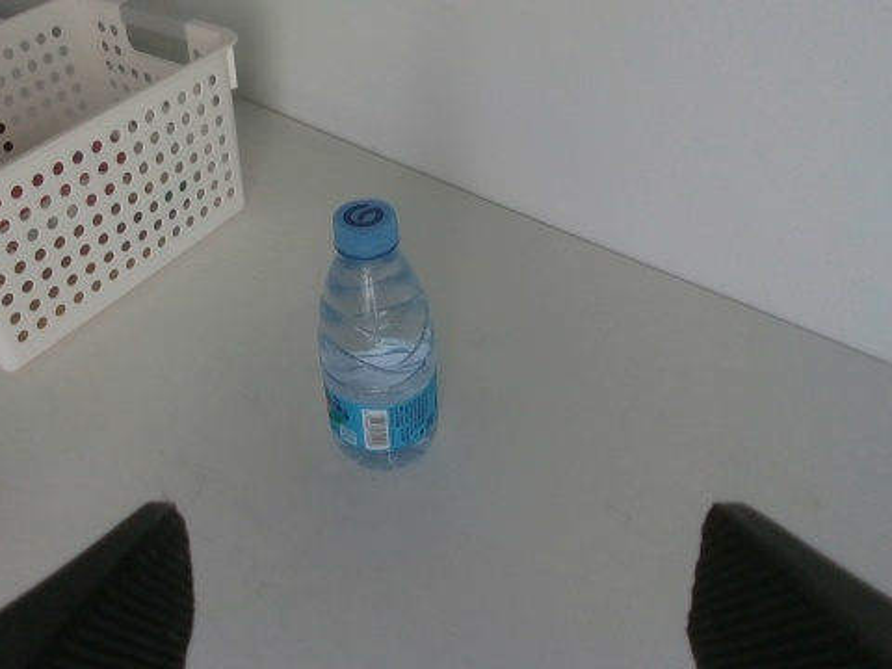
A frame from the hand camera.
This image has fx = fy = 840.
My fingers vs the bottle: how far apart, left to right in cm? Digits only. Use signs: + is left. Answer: 2.0
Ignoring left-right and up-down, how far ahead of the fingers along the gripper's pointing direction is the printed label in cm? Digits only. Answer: 31.3
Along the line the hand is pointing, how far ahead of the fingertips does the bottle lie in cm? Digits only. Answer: 29.9
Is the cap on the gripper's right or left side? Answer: left
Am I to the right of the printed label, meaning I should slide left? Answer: yes
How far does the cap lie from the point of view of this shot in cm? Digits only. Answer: 40.8
